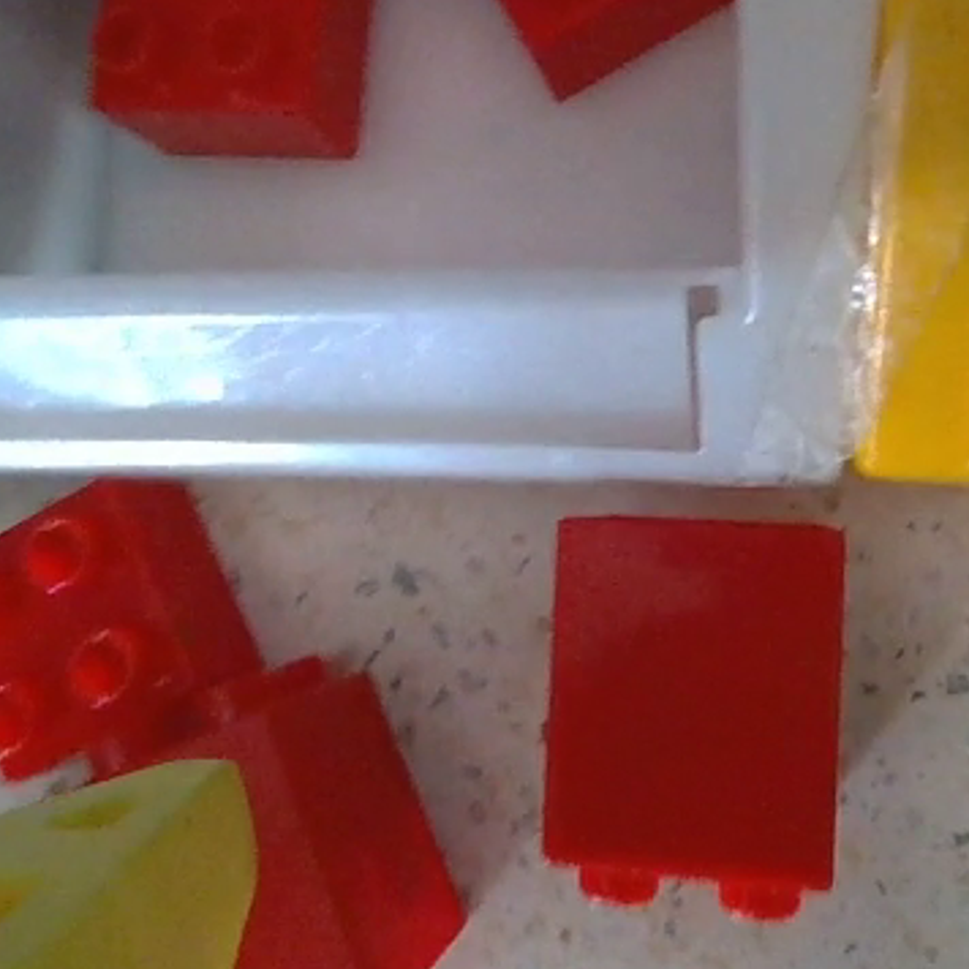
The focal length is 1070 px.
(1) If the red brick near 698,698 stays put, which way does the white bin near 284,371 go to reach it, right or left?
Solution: right
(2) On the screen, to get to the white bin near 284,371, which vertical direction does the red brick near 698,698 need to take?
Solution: up
